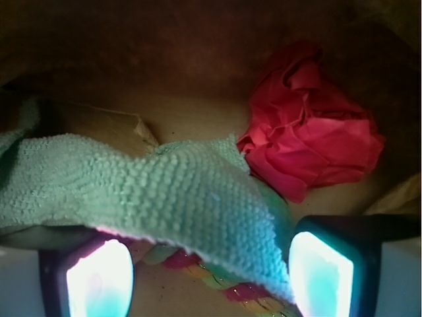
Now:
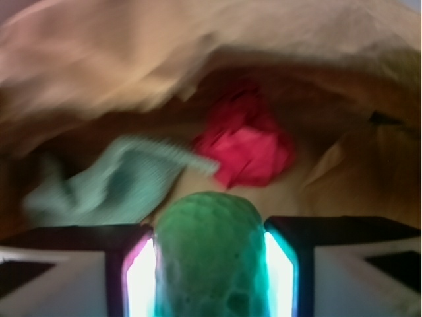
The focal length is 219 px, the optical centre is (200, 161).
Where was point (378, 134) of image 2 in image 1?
out of view
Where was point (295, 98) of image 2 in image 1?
[376, 105]
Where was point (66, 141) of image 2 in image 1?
[50, 90]
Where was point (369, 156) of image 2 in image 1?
out of view
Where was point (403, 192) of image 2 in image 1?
out of view
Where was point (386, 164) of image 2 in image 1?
out of view
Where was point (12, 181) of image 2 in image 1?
out of view
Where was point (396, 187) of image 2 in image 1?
out of view
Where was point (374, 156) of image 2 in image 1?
out of view
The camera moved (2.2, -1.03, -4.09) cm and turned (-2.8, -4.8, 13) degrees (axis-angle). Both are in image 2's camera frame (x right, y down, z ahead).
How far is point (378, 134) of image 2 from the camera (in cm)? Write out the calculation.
Match in image 1: out of view, so can't triangulate
Estimated depth ≈ 11.6 cm
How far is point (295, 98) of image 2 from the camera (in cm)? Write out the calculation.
Match in image 1: (376, 105)
Lens distortion: too large to triangulate
Estimated depth ≈ 12.1 cm
